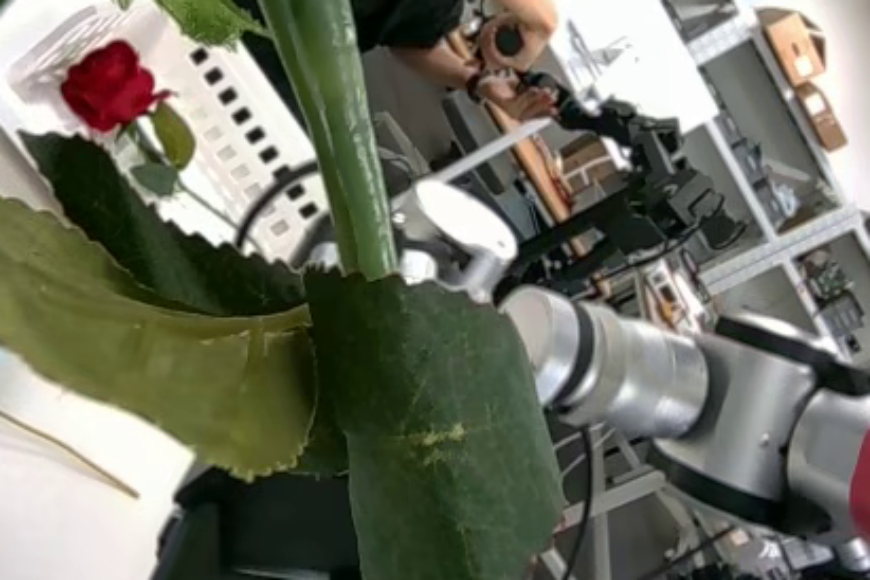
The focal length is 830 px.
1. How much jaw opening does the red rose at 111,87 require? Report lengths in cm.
I'd estimate 7 centimeters.
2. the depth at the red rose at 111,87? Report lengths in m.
Close to 0.72 meters.
